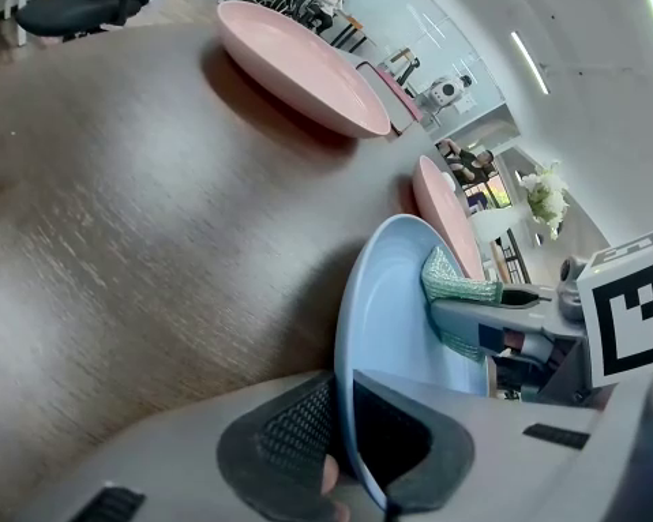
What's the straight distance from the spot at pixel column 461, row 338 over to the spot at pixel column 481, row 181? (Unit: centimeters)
approx. 333.2 cm
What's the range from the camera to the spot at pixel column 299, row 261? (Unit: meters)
approx. 0.122 m
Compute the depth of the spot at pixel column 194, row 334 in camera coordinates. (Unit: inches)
approx. 2.9 in
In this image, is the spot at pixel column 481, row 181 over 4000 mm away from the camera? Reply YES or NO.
NO
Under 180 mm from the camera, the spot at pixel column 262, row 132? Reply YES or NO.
YES
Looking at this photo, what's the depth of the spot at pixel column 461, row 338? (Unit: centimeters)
approx. 14.1 cm
